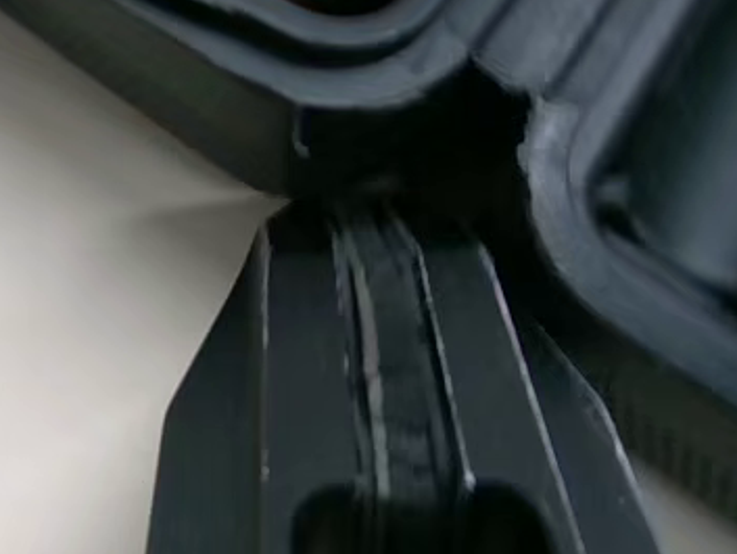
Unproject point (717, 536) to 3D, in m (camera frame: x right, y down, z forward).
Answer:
(0.037, 0.027, 0.091)

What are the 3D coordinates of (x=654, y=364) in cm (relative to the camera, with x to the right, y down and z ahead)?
(2.3, 0.7, 6.8)

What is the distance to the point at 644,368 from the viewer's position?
0.229 ft

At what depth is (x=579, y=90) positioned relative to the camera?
74 millimetres

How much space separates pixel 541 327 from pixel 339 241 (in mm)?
19

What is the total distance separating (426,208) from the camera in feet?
0.266

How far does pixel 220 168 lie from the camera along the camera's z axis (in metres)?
0.092

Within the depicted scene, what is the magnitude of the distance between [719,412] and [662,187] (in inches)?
1.04

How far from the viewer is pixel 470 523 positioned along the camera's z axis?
0.056m

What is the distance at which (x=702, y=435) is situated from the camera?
0.075 m

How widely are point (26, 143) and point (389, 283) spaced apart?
0.170 feet

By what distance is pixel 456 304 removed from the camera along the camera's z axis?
6.8cm

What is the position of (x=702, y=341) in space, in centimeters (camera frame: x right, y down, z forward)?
(2.7, 0.5, 6.8)

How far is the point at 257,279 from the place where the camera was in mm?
71

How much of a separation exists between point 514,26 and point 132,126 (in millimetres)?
47

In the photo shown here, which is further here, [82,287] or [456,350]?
[82,287]

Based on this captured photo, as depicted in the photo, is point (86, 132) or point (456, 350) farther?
point (86, 132)

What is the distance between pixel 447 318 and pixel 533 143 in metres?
0.017

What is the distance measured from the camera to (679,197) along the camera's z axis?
0.284 feet
